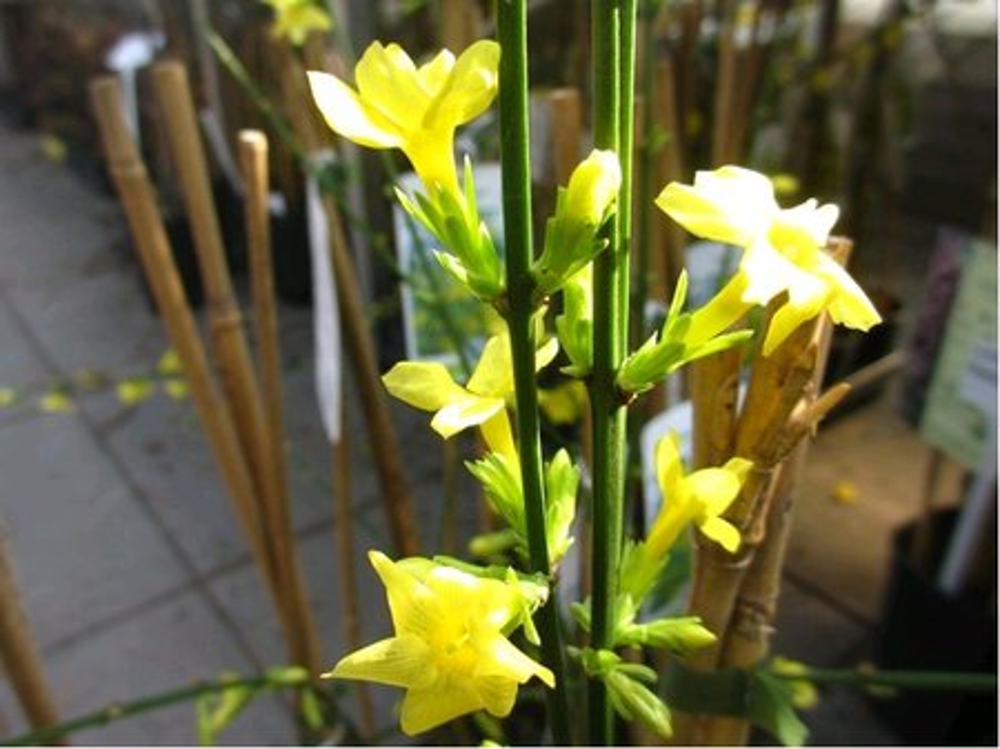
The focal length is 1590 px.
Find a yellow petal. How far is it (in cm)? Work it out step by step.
Position in the image: (723, 205)
Edges: (656, 203), (776, 207)
Apparent size = sqrt((776 - 656)^2 + (207 - 203)^2) = 120 px
Real size ≈ 1.3 cm
Distance from the camera = focal length * real size / apparent size = 1590 * 1.3 / 120 = 17.2 cm
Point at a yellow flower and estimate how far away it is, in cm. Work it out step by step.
Position in the image: (445, 643)
Edges: (370, 558), (552, 685)
Apparent size = sqrt((552 - 370)^2 + (685 - 558)^2) = 222 px
Real size ≈ 2.4 cm
Distance from the camera = focal length * real size / apparent size = 1590 * 2.4 / 222 = 17.2 cm
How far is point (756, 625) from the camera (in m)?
0.22
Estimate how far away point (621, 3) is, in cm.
17.3
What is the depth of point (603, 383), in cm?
18.3
